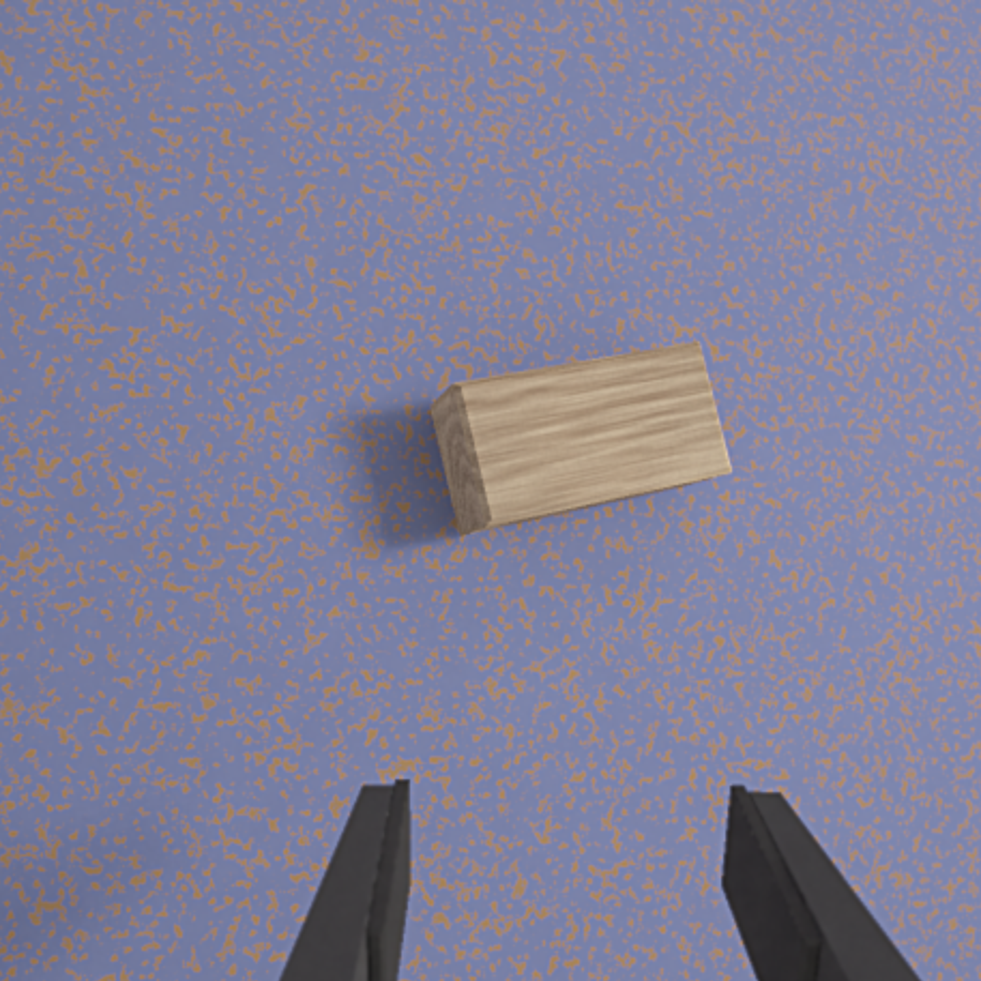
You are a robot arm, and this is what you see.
The fingertips will meet the block located at (578,436) after a gripper-frame move of 0.9 cm right, 3.4 cm up and 9.0 cm forward.
In image space, the end effector points at pixel (640,235) after moving up.
Pixel (95,262) lies to the gripper's left.
Measured against the claw, pixel (640,235) lies right.
In this image, the depth of pixel (95,262) is roughly 18.8 cm.
